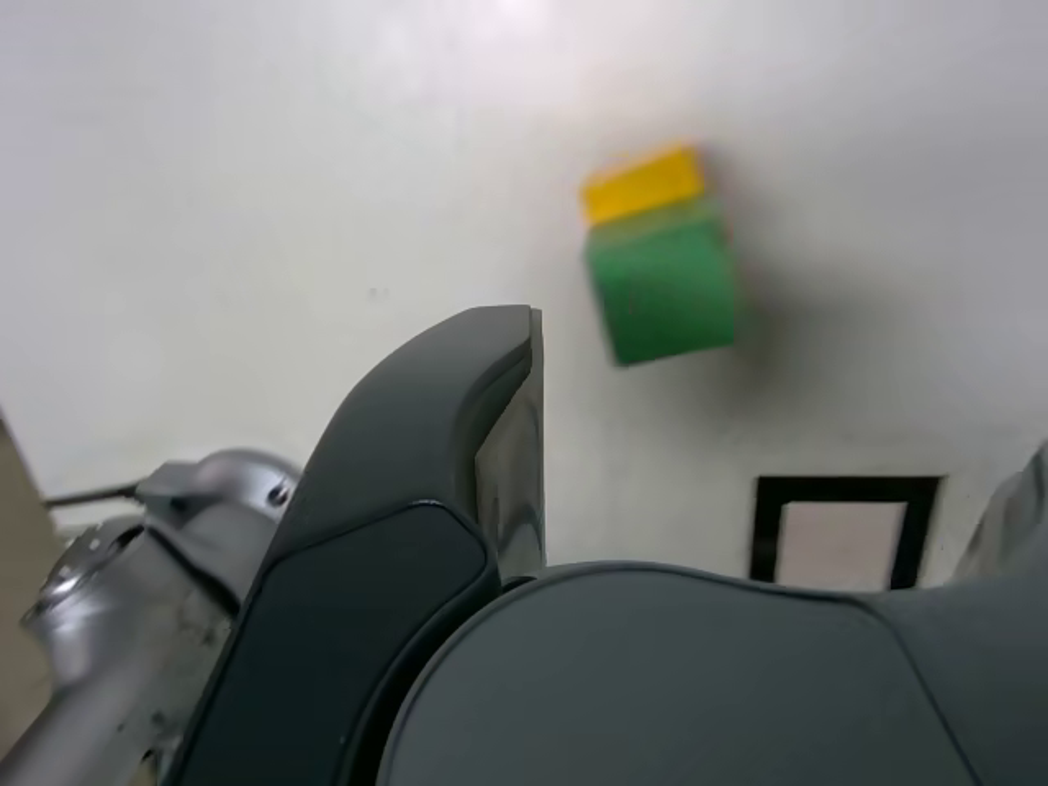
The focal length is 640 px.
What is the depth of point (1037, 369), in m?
0.297
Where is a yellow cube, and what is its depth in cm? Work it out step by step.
Location: (667, 179)
Opposite edges: (584, 200), (700, 168)
Size in pixels = √((700 − 584)² + (200 − 168)²) = 120 px
Real size ≈ 5.1 cm
Depth = focal length × real size ÷ size in pixels = 640 × 5.1 ÷ 120 = 27.2 cm
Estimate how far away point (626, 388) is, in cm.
33.6
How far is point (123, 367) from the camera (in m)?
0.386
